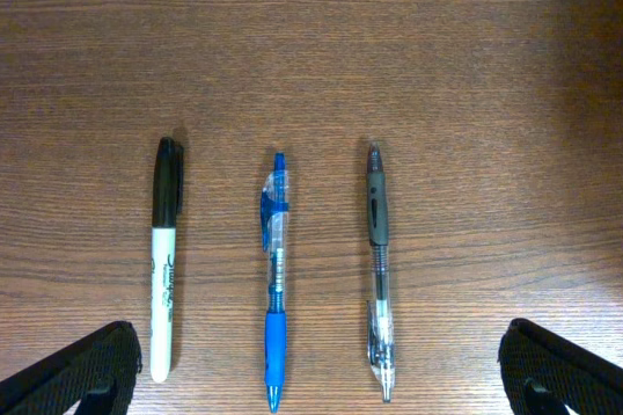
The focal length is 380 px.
- find the forward offset of the black cap at (168, 166) from the fingertips along the tool axis
[cm] Leave out the unit.
= 12.5
- How much does the wrist need to advance for the fingertips to be even with the blue pen? [cm] Leave out the unit.
= 11.8
- Is the black cap at (168, 166) left or right of the robot hand?
= left
- Determine whether the gripper is lined up with the blue pen to a tolerance of 2 cm.
= No.
